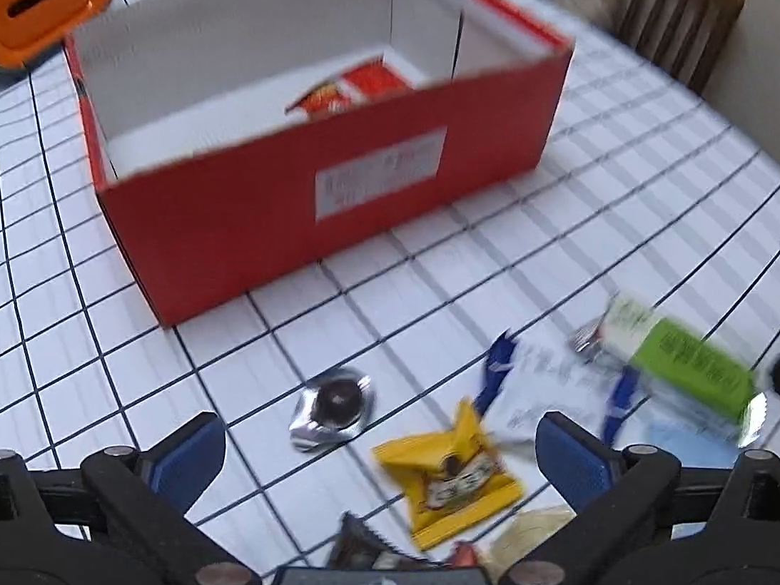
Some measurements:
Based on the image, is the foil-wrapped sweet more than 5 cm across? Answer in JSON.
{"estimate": false}
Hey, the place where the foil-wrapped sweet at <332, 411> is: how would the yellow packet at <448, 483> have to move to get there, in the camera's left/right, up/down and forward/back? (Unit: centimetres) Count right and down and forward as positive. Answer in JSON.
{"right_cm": -5.4, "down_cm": -2.5, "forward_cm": 3.6}
